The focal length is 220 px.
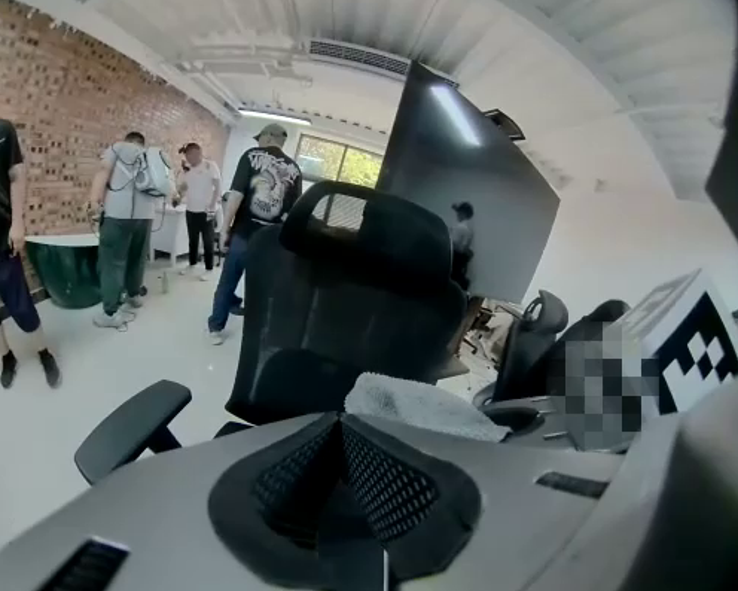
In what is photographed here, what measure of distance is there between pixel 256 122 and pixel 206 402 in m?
4.101

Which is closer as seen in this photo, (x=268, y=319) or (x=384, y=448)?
(x=384, y=448)

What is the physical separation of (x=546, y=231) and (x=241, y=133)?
4371 mm

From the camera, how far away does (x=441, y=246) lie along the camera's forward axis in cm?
43.9

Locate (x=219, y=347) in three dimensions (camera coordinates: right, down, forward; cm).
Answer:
(-114.4, 40.8, 148.2)

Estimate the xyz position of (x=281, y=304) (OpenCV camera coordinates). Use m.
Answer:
(-0.191, 0.020, 0.468)

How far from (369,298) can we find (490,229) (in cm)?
64.2

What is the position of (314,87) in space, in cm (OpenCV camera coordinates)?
(-61.2, -263.5, 216.5)

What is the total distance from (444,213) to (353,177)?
3.149 meters

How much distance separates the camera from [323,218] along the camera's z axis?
0.416 m

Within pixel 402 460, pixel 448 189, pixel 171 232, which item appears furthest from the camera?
pixel 171 232

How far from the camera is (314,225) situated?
0.418 metres

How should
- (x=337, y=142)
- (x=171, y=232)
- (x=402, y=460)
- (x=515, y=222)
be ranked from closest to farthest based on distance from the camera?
1. (x=402, y=460)
2. (x=515, y=222)
3. (x=171, y=232)
4. (x=337, y=142)

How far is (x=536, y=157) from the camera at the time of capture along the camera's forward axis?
89.81 inches

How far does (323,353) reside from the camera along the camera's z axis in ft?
1.623

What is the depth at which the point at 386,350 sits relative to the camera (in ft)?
1.669

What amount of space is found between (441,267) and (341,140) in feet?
11.749

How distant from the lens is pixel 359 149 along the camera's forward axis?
3.202 meters

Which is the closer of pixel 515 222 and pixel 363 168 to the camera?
pixel 515 222

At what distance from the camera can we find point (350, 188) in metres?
0.413

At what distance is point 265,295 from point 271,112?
377.1cm

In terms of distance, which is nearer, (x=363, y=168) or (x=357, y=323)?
(x=357, y=323)

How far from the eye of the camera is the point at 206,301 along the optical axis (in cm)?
191.3
